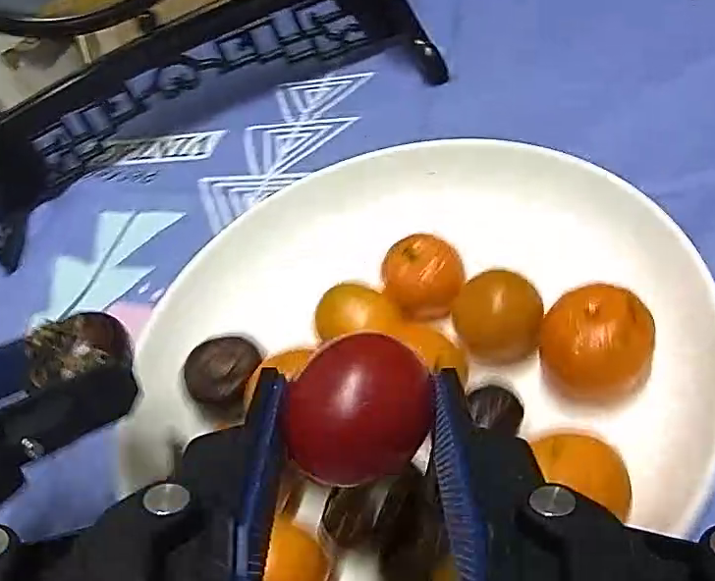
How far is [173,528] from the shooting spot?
76mm

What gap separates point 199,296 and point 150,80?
0.239m

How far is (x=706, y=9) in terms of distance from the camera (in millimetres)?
369

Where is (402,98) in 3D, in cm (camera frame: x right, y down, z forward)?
(3.2, -13.7, 41.6)

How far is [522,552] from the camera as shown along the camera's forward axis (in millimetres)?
74

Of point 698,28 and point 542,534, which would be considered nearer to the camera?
point 542,534

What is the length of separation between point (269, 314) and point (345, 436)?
199 millimetres

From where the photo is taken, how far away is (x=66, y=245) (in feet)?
1.412

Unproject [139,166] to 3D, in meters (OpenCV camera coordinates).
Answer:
(-0.180, -0.100, 0.471)

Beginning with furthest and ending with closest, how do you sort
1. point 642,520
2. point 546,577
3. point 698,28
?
point 698,28 > point 642,520 > point 546,577

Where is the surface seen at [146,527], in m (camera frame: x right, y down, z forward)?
(-0.028, 0.033, 0.074)

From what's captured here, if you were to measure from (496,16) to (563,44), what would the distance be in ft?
0.260

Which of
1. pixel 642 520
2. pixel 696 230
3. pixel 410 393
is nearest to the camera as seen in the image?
pixel 410 393

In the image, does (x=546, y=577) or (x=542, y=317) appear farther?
(x=542, y=317)

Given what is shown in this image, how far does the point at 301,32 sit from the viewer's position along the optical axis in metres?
0.447

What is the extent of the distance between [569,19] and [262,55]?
246mm

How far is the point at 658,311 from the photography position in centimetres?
22.3

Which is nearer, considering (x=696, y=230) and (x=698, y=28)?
(x=696, y=230)

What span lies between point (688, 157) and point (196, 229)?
304mm

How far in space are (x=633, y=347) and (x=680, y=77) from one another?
0.750 ft

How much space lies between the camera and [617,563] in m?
0.067

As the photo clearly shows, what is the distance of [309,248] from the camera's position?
31.7cm

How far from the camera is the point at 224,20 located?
1.383 feet
